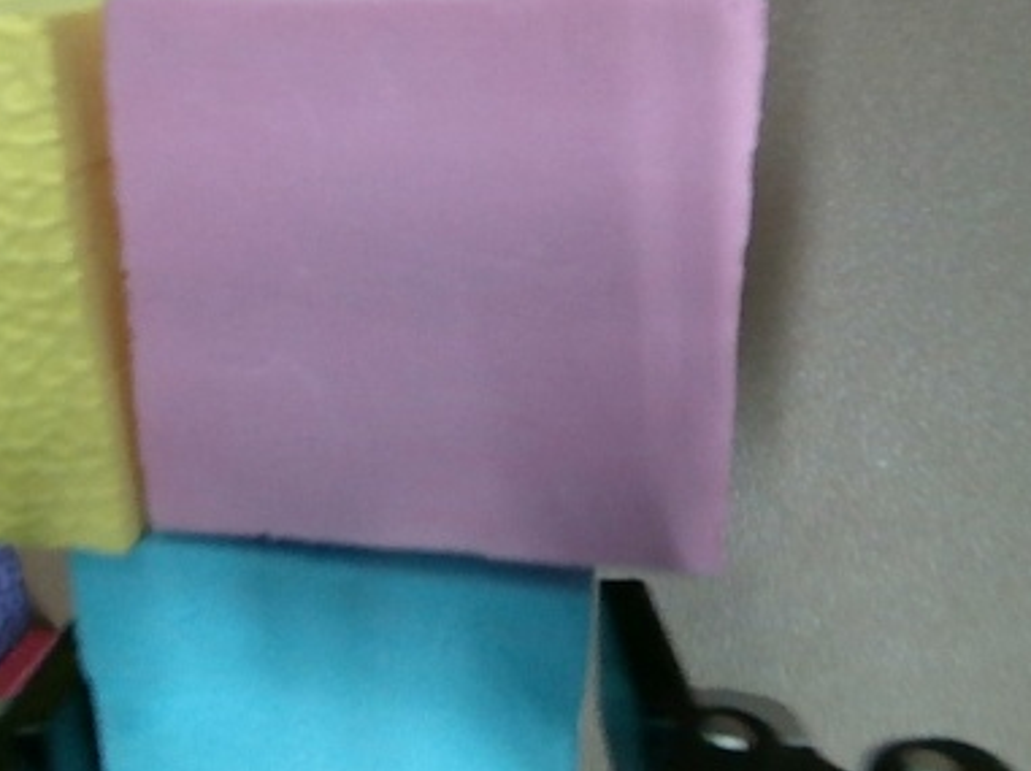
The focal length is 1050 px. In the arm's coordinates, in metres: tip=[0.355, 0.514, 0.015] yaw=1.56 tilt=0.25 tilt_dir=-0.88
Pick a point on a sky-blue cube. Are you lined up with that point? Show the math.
Sky-blue cube: pixel (334, 718)
Going straight down, the gripper lands at: (370, 615)
Offset right in the image ≈ 0.007 m, ignoring height (the point only appears left of the landing spot because of the viewpoint)
Offset up in the image ≈ 0.017 m, ignoring height (the point only appears below the landing spot because of the viewpoint)
Image right, in the arm's axes = (cos(yaw), sin(yaw)) = (cos(1.56), sin(1.56)) = (0.011, 1.000)
Image up, in the arm's axes = (-sin(yaw), cos(yaw)) = (-1.000, 0.011)
Move = offset right × image right + offset up × image up = 0.007 × (0.011, 1.000) + 0.017 × (-1.000, 0.011) = (-0.017, 0.007) m
New position = tip + move = (0.355, 0.514) + (-0.017, 0.007) = (0.338, 0.521) m
Length of the move = √((-0.017)² + 0.007²) = 0.018 m
Lined up (within 0.02 m)? 0.018 < 0.02, so yes
